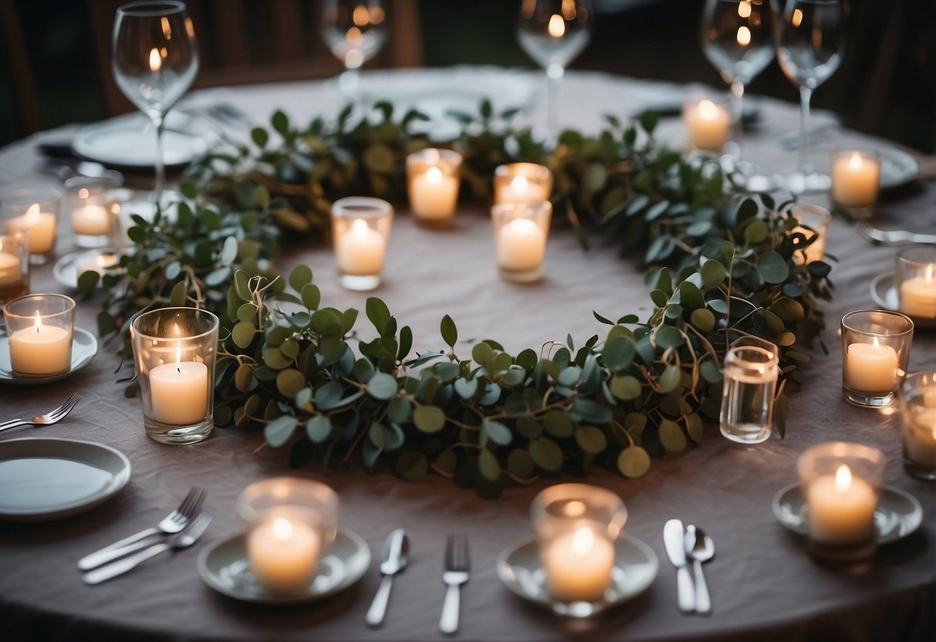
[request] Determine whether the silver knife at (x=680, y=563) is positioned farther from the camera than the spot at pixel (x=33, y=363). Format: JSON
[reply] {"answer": false}
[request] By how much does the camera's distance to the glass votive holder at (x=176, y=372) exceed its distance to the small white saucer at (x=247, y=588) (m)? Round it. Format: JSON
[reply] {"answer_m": 0.2}
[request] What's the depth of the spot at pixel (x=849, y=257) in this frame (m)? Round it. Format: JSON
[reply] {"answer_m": 1.8}
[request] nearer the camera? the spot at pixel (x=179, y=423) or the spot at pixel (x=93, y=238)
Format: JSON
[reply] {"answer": "spot at pixel (x=179, y=423)"}
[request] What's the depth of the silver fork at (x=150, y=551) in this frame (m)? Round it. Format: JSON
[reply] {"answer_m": 1.2}
